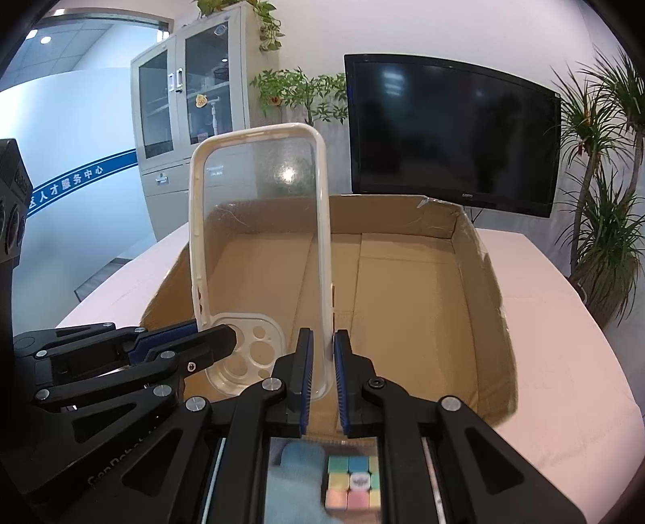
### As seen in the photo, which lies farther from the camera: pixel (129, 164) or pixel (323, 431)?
pixel (129, 164)

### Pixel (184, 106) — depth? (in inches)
~35.7 inches

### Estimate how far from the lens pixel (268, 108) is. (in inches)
~41.1 inches

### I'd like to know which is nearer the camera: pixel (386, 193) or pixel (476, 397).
pixel (476, 397)

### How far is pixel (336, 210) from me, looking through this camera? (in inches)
~16.3 inches

